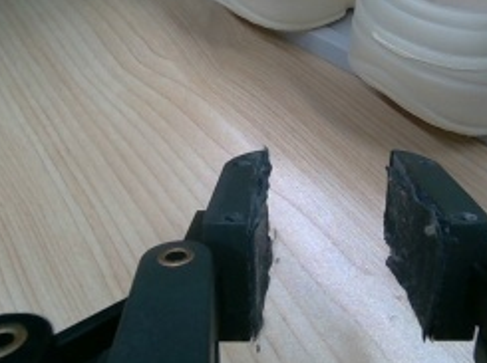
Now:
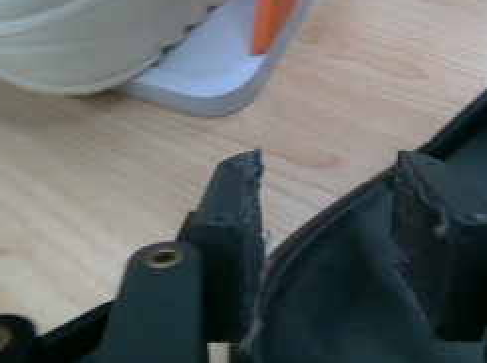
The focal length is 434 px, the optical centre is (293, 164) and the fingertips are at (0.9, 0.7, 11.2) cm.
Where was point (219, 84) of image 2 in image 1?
out of view
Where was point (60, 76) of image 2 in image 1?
[467, 116]
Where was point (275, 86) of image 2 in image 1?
out of view
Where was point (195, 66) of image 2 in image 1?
out of view
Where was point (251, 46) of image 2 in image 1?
out of view
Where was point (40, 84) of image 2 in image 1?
[442, 118]
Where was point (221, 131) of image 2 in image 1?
out of view
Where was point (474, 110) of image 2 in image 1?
out of view
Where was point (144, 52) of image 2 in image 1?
out of view
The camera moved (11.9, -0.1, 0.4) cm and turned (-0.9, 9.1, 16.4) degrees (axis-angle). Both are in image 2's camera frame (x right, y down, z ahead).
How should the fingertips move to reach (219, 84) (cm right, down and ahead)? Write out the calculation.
In image 1: out of view, so can't triangulate
Depth ≈ 17.8 cm
Right of the camera = (x - centre x) * depth / focal length = (219 - 293) * 17.8 / 434 = -3.0 cm
Down from the camera = (y - centre y) * depth / focal length = (84 - 164) * 17.8 / 434 = -3.3 cm
Offset = (right, down, depth) - fingertips = (-3.0, -3.3, 17.8) - (0.9, 0.7, 11.2) = (-3.9, -4.0, 6.6) cm
Between the fingers? no
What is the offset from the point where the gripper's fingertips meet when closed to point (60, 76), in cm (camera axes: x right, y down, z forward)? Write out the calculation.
In image 1: (467, 116)
Lens distortion: small
Corrected for the turn = (467, 116) rotated by (0.9, -9.1, -16.4) degrees = (372, 76)
Shift in x = 372 - 60 = 312 px
Pixels from centre = 372 - 293 = 79 px
Depth = (focal length * move right - pixels from centre * move ahead) / shift = (434 * 11.9 - 79 * 0.4) / 312 = (5164.6 - 31.6) / 312 = 5133 / 312 = 16.5 cm
Right of the camera = (x - centre x) * depth / focal length = (60 - 293) * 16.5 / 434 = -8.9 cm
Down from the camera = (y - centre y) * depth / focal length = (76 - 164) * 16.5 / 434 = -3.3 cm
Offset = (right, down, depth) - fingertips = (-8.9, -3.3, 16.5) - (0.9, 0.7, 11.2) = (-9.8, -4.0, 5.3) cm
Between the fingers? no
